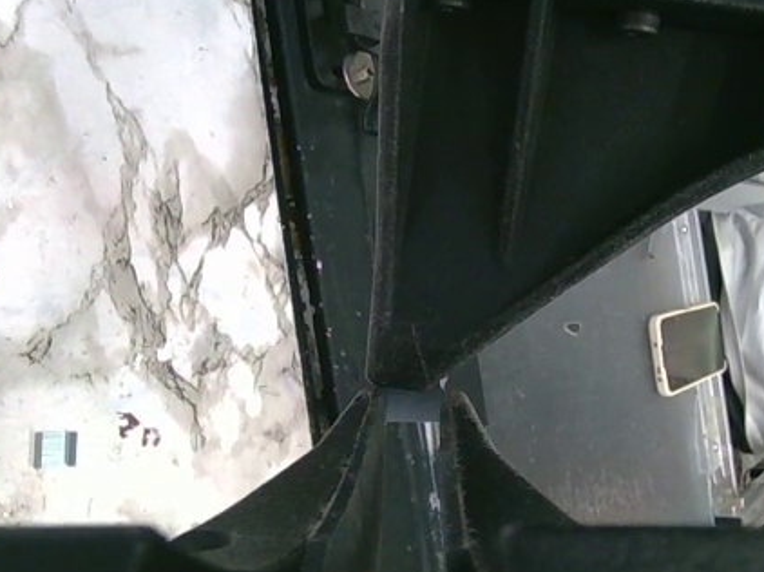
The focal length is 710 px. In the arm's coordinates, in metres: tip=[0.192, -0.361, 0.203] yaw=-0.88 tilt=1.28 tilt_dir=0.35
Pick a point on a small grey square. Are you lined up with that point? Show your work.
Small grey square: at (55, 446)
Going straight down, the gripper lands at: (63, 448)
Error right in the image ≈ -0.004 m
Error up in the image ≈ 0.000 m
Image right, in the arm's axes = (cos(yaw), sin(yaw)) = (cos(-0.88), sin(-0.88)) = (0.637, -0.771)
Image up, in the arm's axes = (-sin(yaw), cos(yaw)) = (0.771, 0.637)
Move = error right × image right + error up × image up = -0.004 × (0.637, -0.771) + 0.000 × (0.771, 0.637) = (-0.003, 0.003) m
Goal = tip + move = (0.192, -0.361) + (-0.003, 0.003) = (0.189, -0.358) m
Distance to move = √((-0.003)² + 0.003²) = 0.004 m
Lined up (within 0.02 m)? 0.004 < 0.02, so yes
